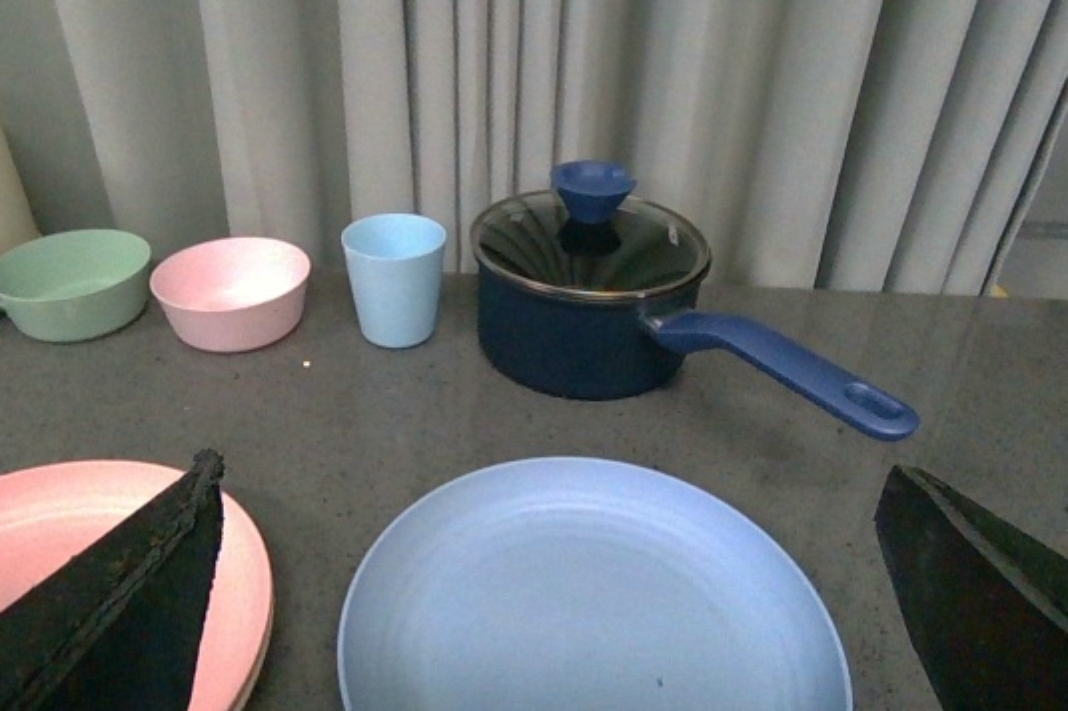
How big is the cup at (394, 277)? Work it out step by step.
Physical size ~ 10.8 cm
Opposite edges: (394, 214), (394, 346)
Size in pixels = 346 - 214 = 132 px
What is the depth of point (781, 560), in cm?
39.4
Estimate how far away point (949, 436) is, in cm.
52.7
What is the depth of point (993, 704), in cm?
8.1
